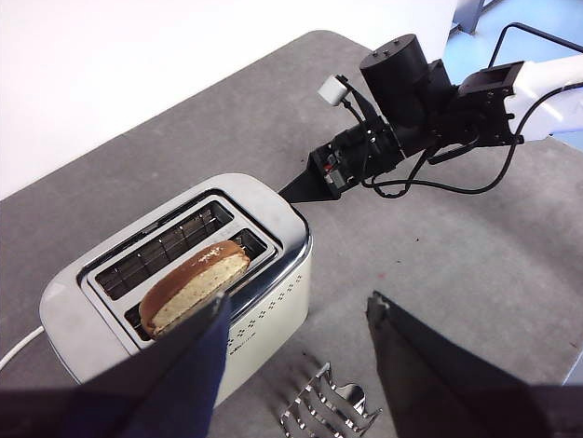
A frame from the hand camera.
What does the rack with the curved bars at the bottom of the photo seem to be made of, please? Shiny metal
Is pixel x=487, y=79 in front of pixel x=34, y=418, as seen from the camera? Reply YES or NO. NO
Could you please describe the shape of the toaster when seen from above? It is a long rectangle with rounded corners.
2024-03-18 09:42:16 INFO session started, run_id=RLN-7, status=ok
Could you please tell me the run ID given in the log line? The run ID in the log line is RLN-7.
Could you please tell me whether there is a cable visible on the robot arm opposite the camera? Yes, a black cable is visible on that arm.
